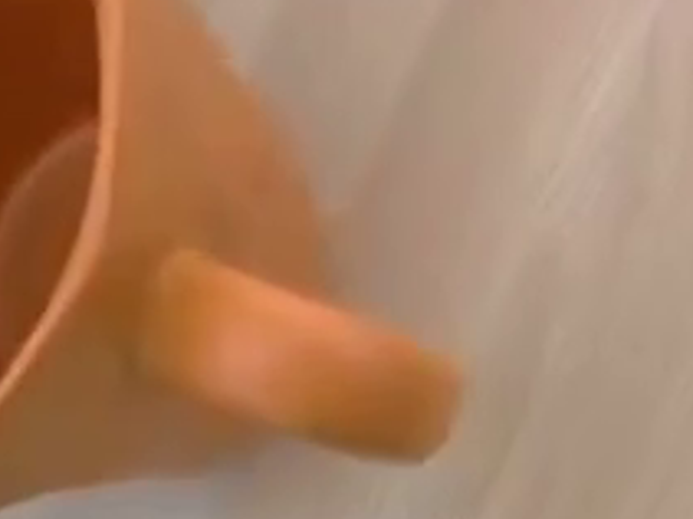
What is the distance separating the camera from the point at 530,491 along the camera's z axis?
17.6 centimetres

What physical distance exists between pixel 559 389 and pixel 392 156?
50 millimetres

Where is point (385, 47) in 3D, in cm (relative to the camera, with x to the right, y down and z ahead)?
(0.6, -3.7, 19.7)

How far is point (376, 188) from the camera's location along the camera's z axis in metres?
0.19

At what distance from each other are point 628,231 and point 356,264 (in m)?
0.05

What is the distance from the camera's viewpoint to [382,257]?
19.0 centimetres

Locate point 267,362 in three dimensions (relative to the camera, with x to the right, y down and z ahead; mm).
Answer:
(-8, 10, 100)

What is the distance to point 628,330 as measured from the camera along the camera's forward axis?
0.18 m

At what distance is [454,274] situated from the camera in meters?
0.19

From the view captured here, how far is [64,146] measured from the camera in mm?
178

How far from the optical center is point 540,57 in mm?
190

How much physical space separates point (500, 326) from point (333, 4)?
6.7 cm

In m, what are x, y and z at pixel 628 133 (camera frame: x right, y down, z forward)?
(0.046, -0.020, 0.183)

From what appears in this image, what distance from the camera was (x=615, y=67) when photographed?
18.6 centimetres

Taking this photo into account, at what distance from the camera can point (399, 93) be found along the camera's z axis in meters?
0.20
